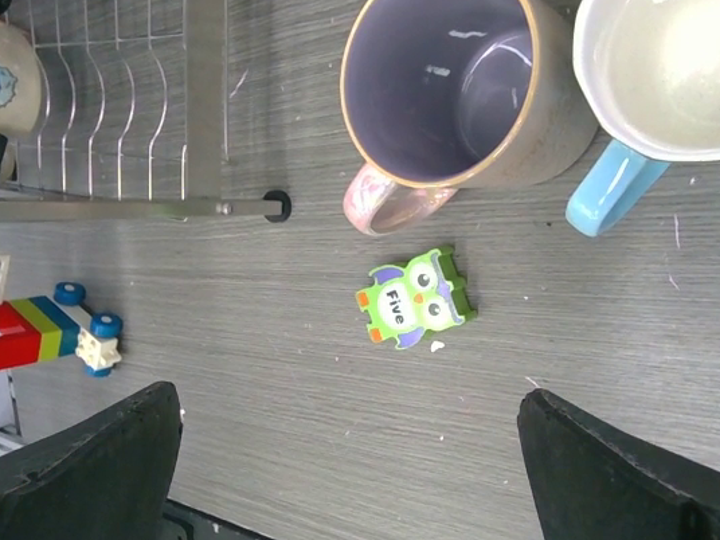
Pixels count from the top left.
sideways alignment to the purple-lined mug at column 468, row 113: Right 7 centimeters
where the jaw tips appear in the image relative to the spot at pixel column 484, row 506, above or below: Above
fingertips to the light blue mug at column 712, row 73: 24 centimeters
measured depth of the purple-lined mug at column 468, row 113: 33 centimeters
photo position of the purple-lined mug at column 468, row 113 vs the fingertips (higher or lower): Higher
